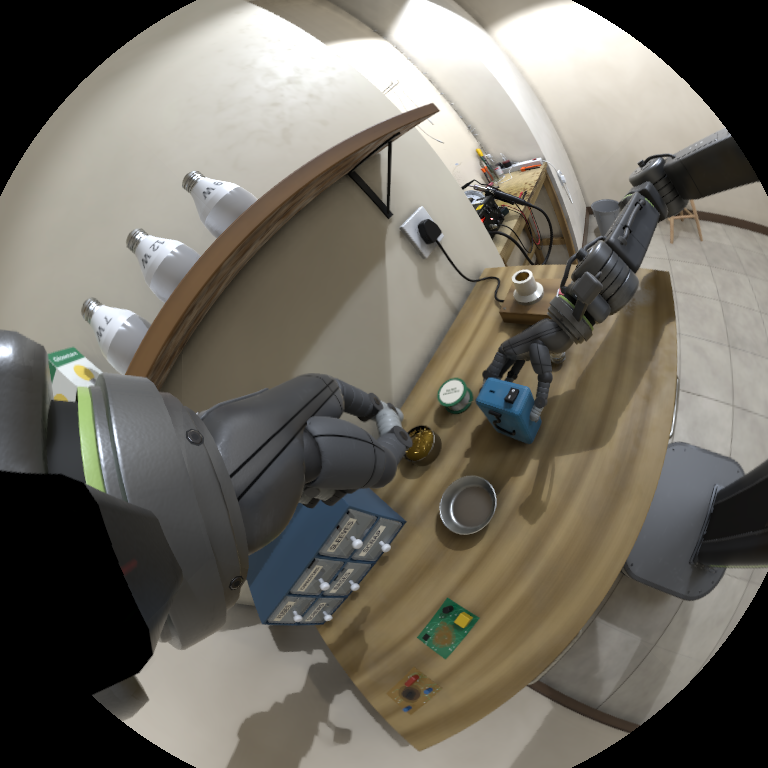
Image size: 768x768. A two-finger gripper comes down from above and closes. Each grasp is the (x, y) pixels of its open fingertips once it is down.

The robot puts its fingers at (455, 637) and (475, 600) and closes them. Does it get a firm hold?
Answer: Yes

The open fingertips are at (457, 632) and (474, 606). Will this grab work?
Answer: Yes

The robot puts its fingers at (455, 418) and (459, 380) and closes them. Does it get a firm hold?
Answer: Yes

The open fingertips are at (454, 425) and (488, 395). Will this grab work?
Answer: No

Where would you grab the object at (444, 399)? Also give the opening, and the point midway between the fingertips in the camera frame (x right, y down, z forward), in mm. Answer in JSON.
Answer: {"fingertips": [[441, 413], [473, 384]], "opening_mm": 73, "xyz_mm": [125, 25, 423]}

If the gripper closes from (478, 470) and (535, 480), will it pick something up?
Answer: No

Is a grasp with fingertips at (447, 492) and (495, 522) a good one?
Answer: Yes

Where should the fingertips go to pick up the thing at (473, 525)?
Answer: [[453, 534], [500, 487]]

